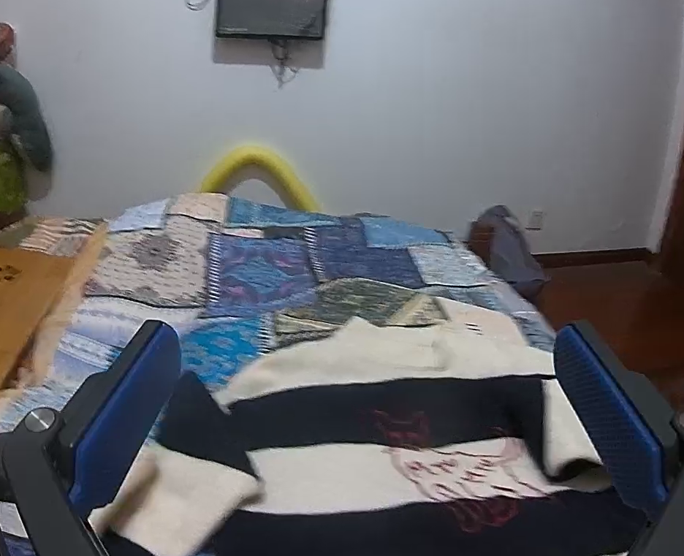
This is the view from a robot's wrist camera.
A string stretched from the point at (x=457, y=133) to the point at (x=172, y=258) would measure 1.34 m.
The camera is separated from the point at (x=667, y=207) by 1.99 m.
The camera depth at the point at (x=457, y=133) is 1.75 m.
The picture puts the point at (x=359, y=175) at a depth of 1.78 m.
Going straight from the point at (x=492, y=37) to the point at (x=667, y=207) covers 1.42 m.
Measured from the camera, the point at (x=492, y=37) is 1.57 m away.
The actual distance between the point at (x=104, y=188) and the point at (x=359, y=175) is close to 1.06 m.
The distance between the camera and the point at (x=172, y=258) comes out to 0.83 m.
